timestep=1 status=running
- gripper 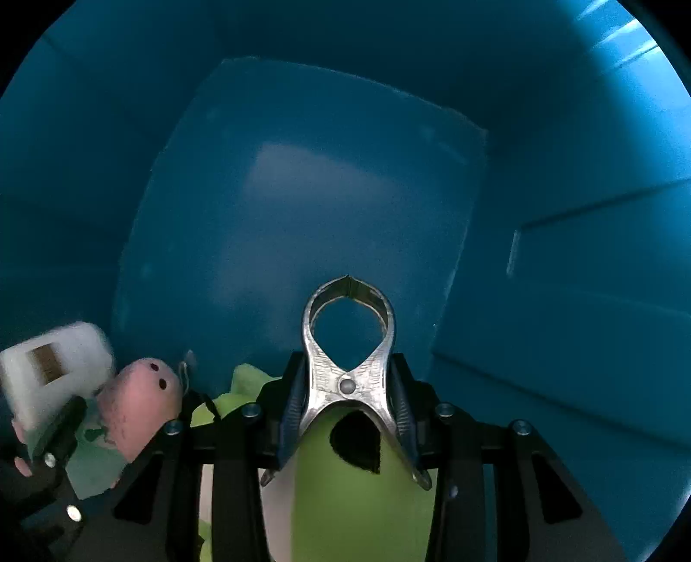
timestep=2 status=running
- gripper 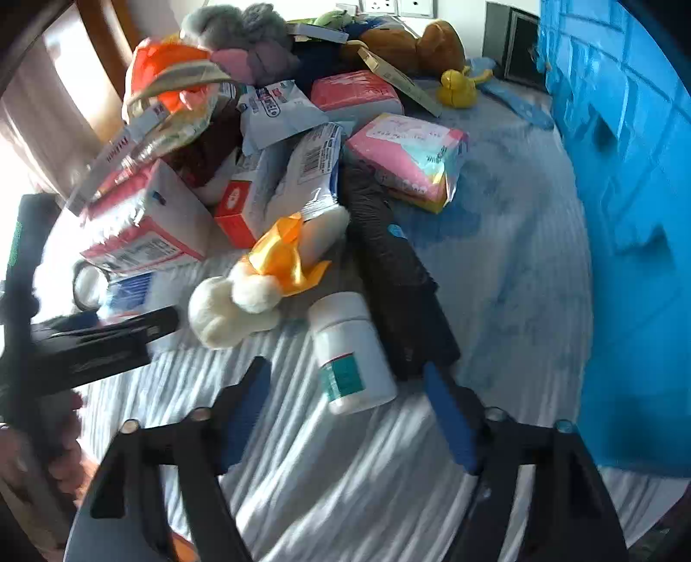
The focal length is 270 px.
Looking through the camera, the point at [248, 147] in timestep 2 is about 0.185 m away.
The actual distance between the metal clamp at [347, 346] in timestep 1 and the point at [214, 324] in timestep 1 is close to 0.115 m.
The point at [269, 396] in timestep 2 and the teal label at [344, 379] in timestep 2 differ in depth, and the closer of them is the teal label at [344, 379] in timestep 2.
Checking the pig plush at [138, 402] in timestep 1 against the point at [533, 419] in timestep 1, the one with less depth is the point at [533, 419] in timestep 1.
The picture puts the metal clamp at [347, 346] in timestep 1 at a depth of 0.214 m.
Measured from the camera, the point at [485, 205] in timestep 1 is 0.191 m away.
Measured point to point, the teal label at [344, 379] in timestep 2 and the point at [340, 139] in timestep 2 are 0.165 m apart.
